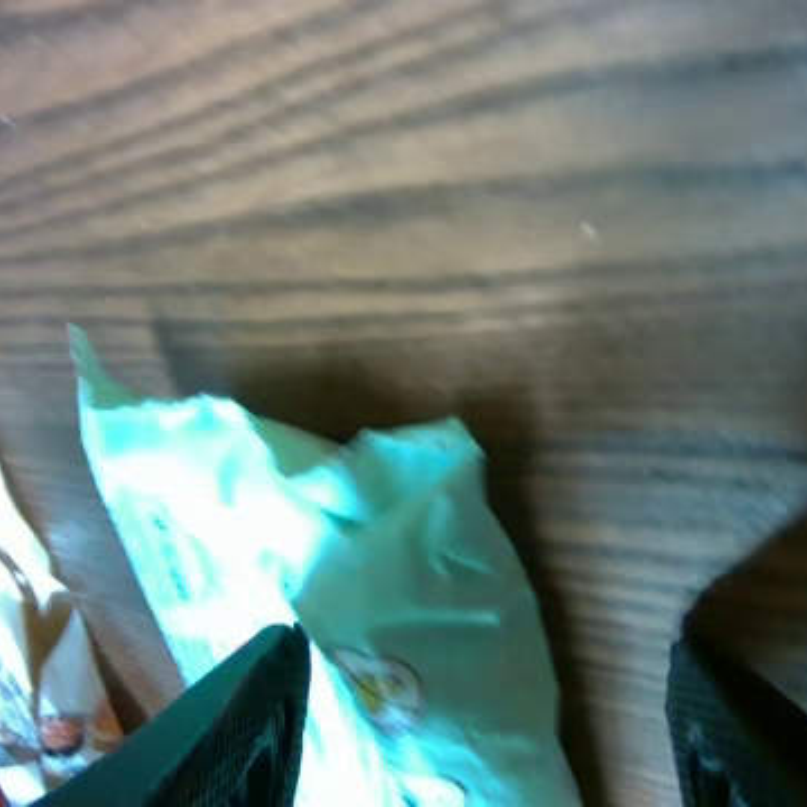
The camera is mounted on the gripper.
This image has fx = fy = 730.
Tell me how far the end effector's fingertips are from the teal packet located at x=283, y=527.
It's 33mm.
